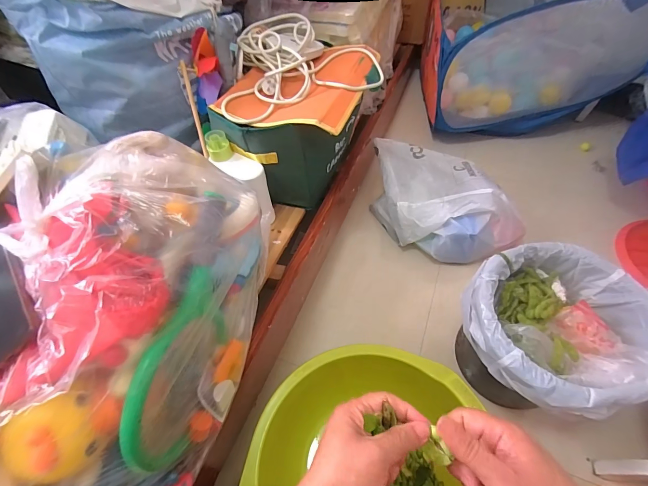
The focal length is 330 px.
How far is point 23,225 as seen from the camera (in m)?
0.36

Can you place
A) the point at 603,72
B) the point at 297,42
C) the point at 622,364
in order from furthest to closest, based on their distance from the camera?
the point at 603,72, the point at 297,42, the point at 622,364

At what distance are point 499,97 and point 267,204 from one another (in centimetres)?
94.6

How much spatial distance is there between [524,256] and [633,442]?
496mm

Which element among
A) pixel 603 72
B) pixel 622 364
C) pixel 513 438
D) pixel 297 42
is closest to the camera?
pixel 513 438

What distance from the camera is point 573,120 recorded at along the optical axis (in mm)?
1341

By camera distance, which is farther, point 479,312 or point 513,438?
point 479,312

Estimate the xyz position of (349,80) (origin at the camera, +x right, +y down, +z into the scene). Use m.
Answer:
(0.058, -0.371, 0.758)

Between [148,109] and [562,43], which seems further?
[562,43]

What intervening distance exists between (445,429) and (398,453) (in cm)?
4.1

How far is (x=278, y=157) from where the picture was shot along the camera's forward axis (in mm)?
695

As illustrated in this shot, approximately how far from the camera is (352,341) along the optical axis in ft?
2.79

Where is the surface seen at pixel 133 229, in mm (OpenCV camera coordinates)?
(-198, -14, 337)

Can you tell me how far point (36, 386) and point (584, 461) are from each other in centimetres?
94.7

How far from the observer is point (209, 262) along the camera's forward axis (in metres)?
0.42

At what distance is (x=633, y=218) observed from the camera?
1.01 metres

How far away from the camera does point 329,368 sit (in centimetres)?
76.3

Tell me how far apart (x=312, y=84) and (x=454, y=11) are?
102.3 cm

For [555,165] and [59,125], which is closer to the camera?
[59,125]

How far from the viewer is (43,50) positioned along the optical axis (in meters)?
0.64

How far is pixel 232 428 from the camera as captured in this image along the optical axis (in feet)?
2.03

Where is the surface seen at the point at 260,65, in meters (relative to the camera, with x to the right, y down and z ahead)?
(-0.151, -0.423, 0.789)

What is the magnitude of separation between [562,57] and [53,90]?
1.55 metres
